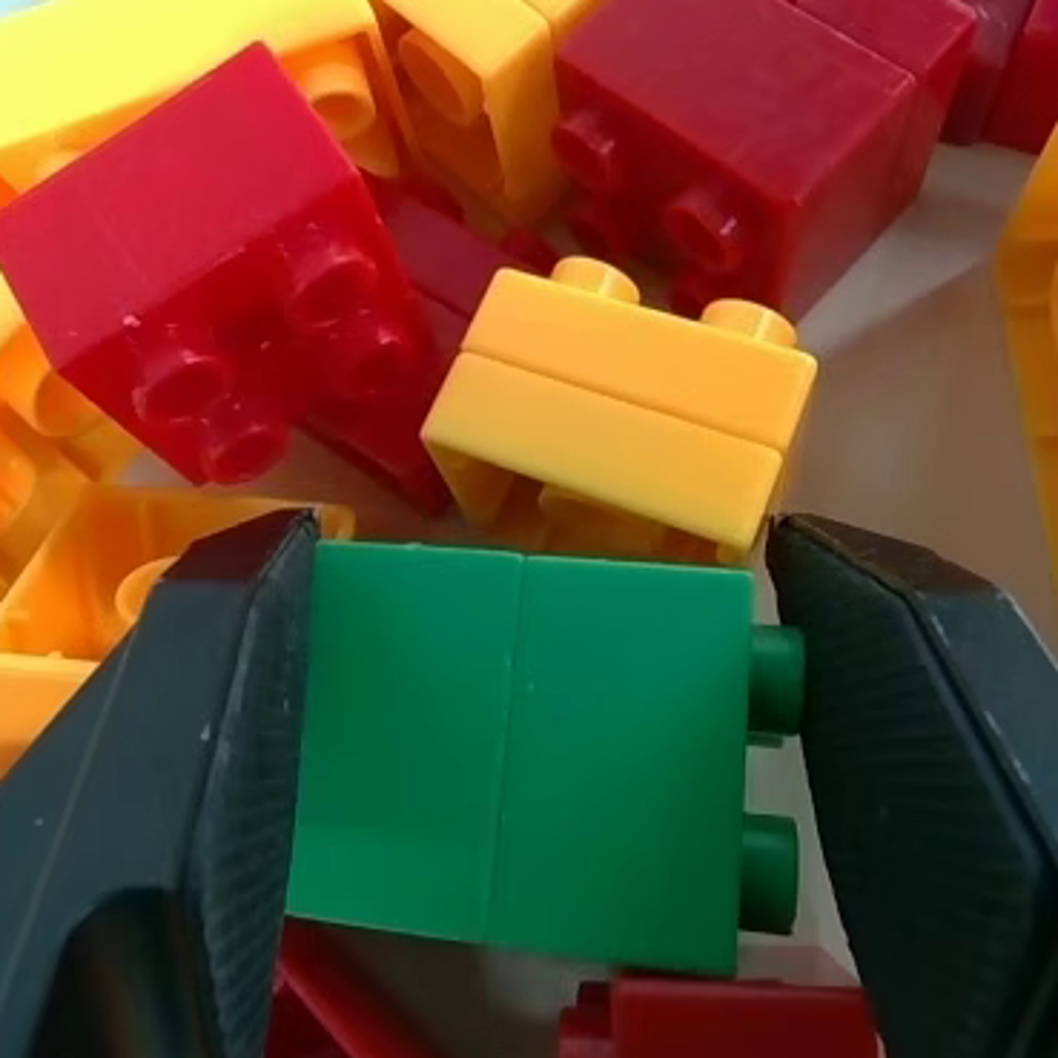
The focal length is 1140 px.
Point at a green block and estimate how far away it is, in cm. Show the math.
Pixel: (529, 752)
Edges: (535, 950), (567, 559)
Span in the image = √((567 - 535)² + (950 - 559)²) = 392 px
True span ≈ 3.1 cm
Distance = focal length · true span / span in the image = 1140 · 3.1 / 392 = 9.0 cm
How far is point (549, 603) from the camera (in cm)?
9.4
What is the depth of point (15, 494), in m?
0.12
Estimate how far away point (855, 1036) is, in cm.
7.8
